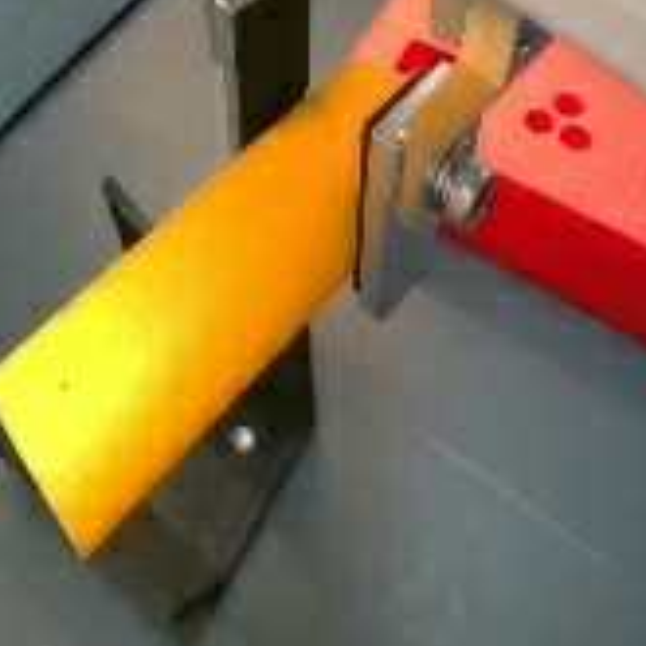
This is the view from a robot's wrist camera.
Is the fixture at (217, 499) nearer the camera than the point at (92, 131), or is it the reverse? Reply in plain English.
Weighing the fixture at (217, 499) against the point at (92, 131) for camera distance, the nearer is the fixture at (217, 499).
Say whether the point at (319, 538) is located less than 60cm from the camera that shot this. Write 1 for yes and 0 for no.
1
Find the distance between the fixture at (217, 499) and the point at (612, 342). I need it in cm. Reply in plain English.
From the fixture at (217, 499) to the point at (612, 342) it is 21.8cm.
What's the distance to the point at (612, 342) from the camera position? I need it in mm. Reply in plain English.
From the viewpoint of this photo, the point at (612, 342) is 333mm away.
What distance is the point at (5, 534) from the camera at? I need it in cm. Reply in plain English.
The point at (5, 534) appears at a camera distance of 29.7cm.
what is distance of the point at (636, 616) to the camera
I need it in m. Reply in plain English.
The point at (636, 616) appears at a camera distance of 0.271m.
